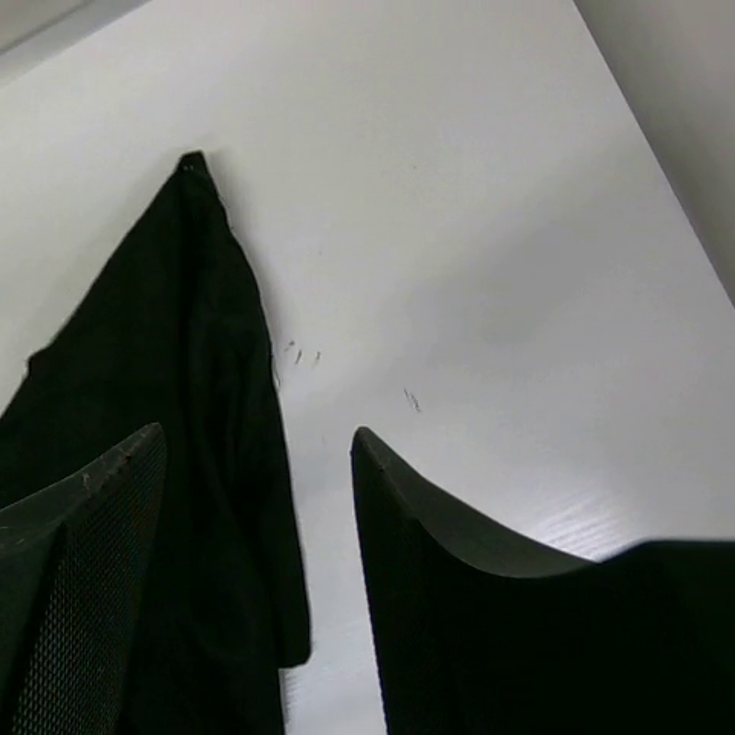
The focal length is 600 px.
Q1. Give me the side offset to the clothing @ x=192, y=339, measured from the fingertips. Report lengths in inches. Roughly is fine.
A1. 2 left

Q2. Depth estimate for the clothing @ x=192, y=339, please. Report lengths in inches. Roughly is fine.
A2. 17

